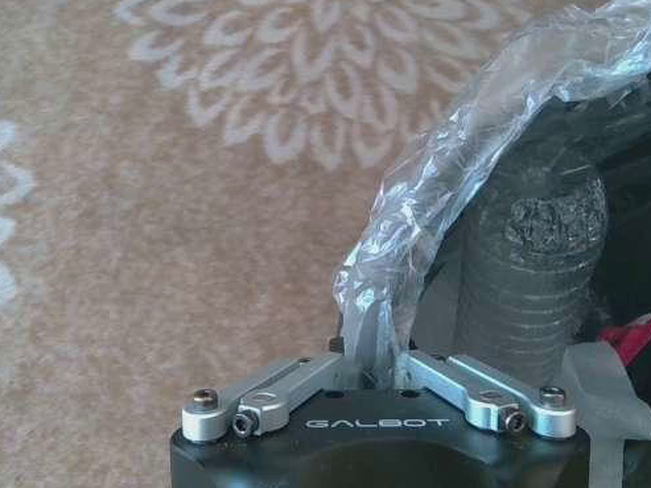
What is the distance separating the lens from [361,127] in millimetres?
512

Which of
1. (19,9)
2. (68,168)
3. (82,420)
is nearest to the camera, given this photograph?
(82,420)

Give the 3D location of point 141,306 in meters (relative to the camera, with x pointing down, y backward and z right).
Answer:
(0.055, -0.459, -0.160)

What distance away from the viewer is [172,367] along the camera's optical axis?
0.45 meters

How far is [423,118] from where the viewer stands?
51.8cm

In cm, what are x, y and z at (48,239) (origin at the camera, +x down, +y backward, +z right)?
(-0.4, -47.0, -25.0)

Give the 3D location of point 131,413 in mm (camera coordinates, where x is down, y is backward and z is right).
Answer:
(140, -436, -160)

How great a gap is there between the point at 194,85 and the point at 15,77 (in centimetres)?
17.6

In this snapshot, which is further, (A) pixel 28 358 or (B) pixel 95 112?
(B) pixel 95 112

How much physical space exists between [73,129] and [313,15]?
270mm

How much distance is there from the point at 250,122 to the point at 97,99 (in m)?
0.15

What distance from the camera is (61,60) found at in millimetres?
517

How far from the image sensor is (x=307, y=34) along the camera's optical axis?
0.54 metres

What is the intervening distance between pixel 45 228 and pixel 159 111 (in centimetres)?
15.1

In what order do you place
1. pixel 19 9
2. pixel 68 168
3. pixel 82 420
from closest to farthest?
1. pixel 82 420
2. pixel 68 168
3. pixel 19 9

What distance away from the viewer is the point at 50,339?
0.45 meters

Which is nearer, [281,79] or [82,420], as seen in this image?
[82,420]

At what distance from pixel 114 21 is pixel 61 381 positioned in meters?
0.36

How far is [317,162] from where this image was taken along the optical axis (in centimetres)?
50.0

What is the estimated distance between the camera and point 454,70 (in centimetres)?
53.4

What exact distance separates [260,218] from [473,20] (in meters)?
0.32

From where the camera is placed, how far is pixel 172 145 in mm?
499
